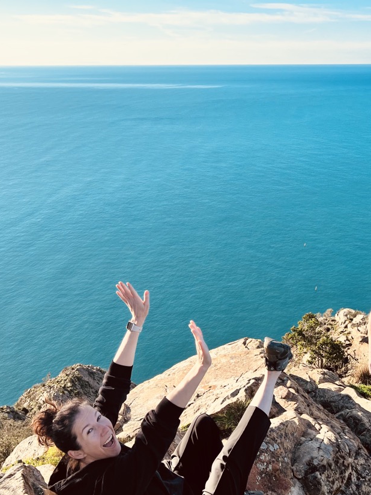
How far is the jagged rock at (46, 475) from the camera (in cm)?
674.6
